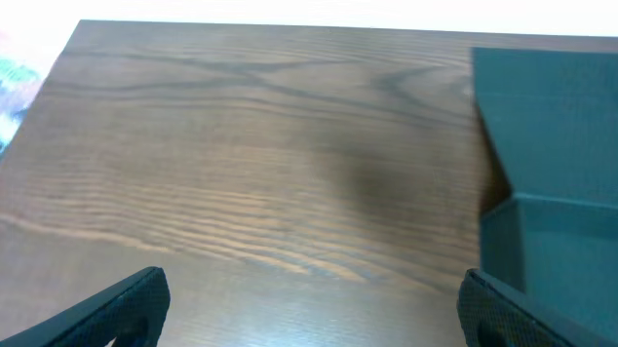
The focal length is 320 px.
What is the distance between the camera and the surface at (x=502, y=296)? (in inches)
2.9 inches
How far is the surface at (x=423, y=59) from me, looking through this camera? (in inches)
17.0 inches
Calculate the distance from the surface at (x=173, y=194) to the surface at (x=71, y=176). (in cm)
15.2 centimetres
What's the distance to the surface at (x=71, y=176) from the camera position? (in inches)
16.5 inches
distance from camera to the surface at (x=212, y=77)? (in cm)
45.8 centimetres
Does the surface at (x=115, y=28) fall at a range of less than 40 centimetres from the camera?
no
